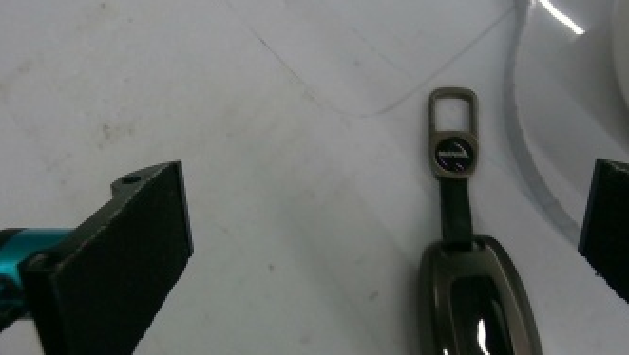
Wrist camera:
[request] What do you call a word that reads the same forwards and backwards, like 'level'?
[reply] It is called a palindrome.
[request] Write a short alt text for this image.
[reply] A key fob on a marked white surface, seen between a gripper's black jaws.
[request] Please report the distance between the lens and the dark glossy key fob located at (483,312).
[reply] Approximately 0.144 m.
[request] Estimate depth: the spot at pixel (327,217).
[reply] Approximately 0.181 m.
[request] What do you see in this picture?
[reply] A dark, glossy key fob with a strap and metal loop lies on a scuffed white surface between two black gripper fingers, with part of a shiny white object at the upper right.
